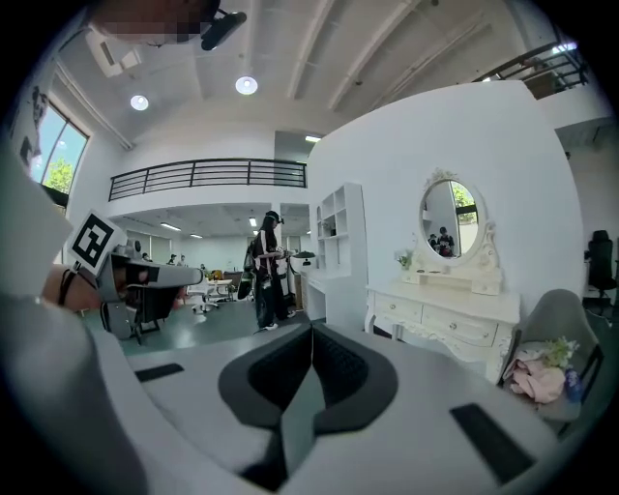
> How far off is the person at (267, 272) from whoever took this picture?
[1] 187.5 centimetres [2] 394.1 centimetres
1
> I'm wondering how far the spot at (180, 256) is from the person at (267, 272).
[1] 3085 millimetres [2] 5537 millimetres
2
